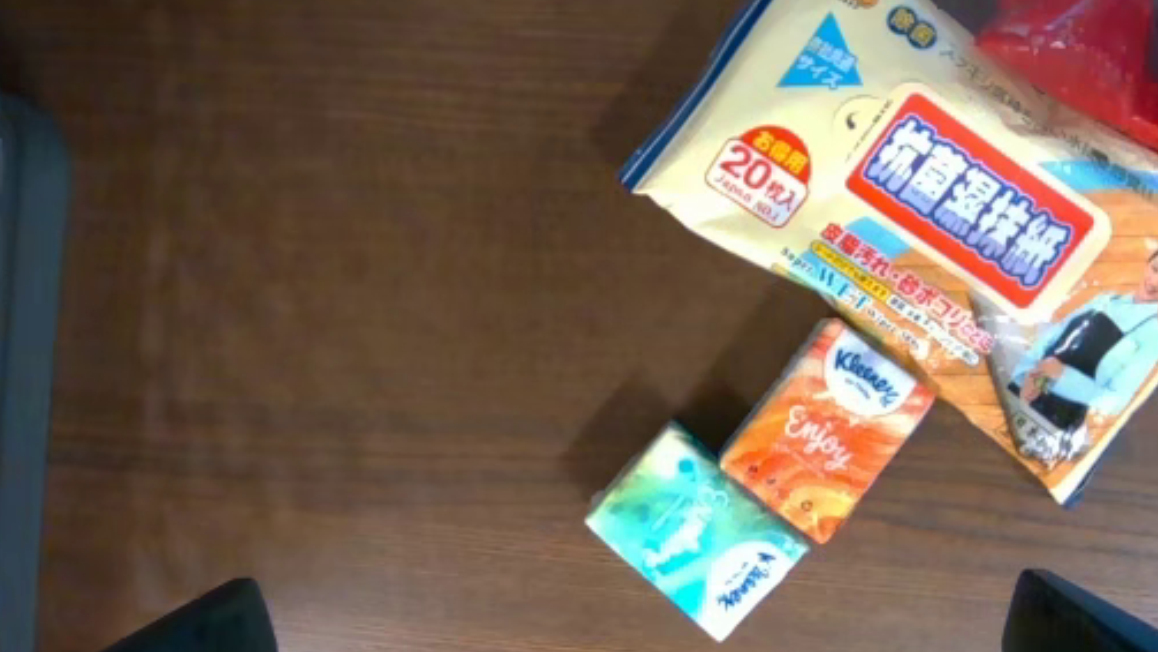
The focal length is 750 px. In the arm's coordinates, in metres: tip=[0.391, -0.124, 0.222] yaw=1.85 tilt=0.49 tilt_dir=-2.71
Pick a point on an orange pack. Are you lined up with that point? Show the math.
Orange pack: at (834, 420)
Where the gripper would land: (683, 453)
Gap right in the image ≈ 0.058 m
Gap up in the image ≈ 0.015 m
Image right, in the arm's axes = (cos(yaw), sin(yaw)) = (cos(1.85), sin(1.85)) = (-0.276, 0.961)
Image up, in the arm's axes = (-sin(yaw), cos(yaw)) = (-0.961, -0.276)
Move = gap right × image right + gap up × image up = 0.058 × (-0.276, 0.961) + 0.015 × (-0.961, -0.276) = (-0.030, 0.052) m
New position = tip + move = (0.391, -0.124) + (-0.030, 0.052) = (0.361, -0.072) m
Distance to move = √((-0.030)² + 0.052²) = 0.060 m
Lined up (within 0.02 m)? 0.060 ≥ 0.02, so no
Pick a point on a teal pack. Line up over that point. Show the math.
Teal pack: at (675, 519)
Where the gripper would land: (683, 453)
Gap right in the image ≈ -0.003 m
Gap up in the image ≈ -0.025 m
Image right, in the arm's axes = (cos(yaw), sin(yaw)) = (cos(1.85), sin(1.85)) = (-0.276, 0.961)
Image up, in the arm's axes = (-sin(yaw), cos(yaw)) = (-0.961, -0.276)
Move = gap right × image right + gap up × image up = -0.003 × (-0.276, 0.961) + (-0.025) × (-0.961, -0.276) = (0.025, 0.004) m
New position = tip + move = (0.391, -0.124) + (0.025, 0.004) = (0.416, -0.120) m
Distance to move = √(0.025² + 0.004²) = 0.025 m
Lined up already (within 0.02 m)? 0.025 ≥ 0.02, so no
